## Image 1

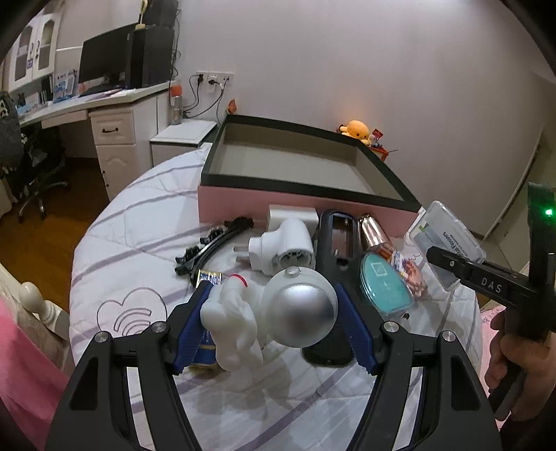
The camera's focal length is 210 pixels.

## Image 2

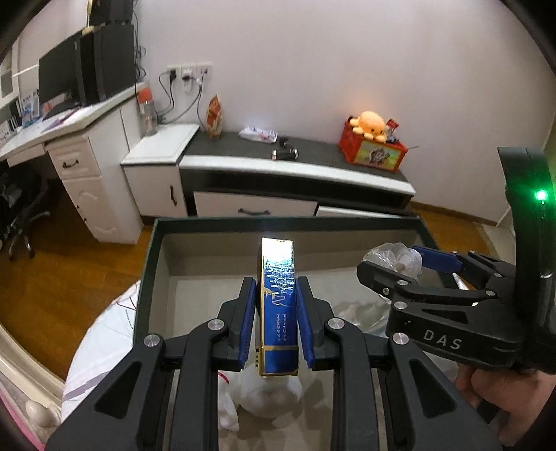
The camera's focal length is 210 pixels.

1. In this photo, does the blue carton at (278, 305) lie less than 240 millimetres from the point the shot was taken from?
yep
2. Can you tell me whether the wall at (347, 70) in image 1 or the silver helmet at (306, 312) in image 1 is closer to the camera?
the silver helmet
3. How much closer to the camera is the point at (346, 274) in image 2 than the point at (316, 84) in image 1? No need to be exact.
889 millimetres
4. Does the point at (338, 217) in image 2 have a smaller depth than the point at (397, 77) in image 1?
yep
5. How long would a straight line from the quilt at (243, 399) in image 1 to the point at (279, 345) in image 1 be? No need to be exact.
~51 millimetres
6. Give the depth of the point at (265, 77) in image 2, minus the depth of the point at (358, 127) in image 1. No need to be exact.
-235 millimetres
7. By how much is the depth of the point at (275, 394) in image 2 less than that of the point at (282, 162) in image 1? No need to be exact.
238 millimetres
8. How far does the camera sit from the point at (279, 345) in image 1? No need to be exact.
~144 millimetres
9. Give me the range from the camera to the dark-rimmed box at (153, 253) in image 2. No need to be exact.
~146 millimetres
